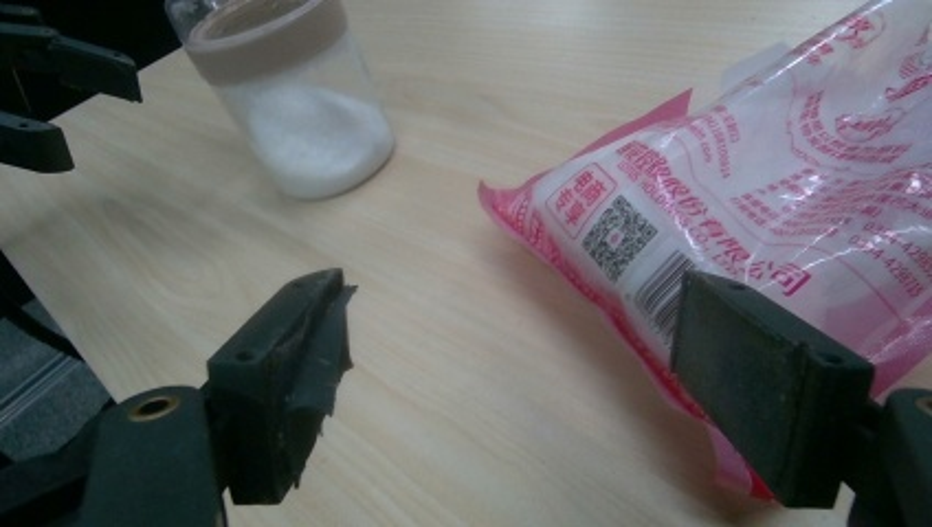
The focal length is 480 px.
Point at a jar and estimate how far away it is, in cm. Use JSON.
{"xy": [291, 99], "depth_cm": 23.3}
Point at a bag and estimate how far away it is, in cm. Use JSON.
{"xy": [770, 187], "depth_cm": 14.6}
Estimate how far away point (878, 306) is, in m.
0.11
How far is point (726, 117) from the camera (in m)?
0.16
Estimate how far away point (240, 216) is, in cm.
28.9
